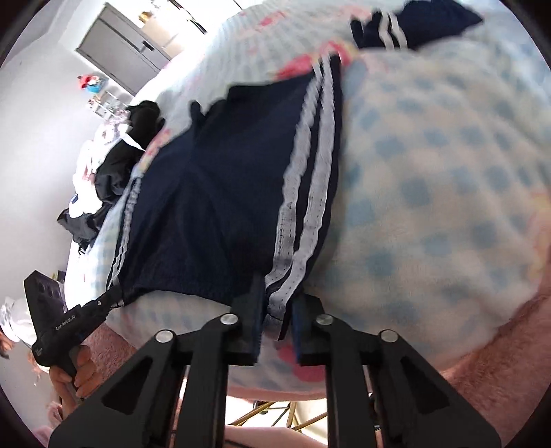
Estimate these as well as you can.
proximity winner pixel (127, 111) vs pixel (232, 103) - Pixel (232, 103).
pixel (284, 49) distance from lens - 288 millimetres.
depth to pixel (140, 238) - 233 millimetres.
farther object (pixel (175, 184) | pixel (357, 206)) - Pixel (175, 184).
line length pixel (232, 103) to pixel (357, 206) - 220 millimetres.
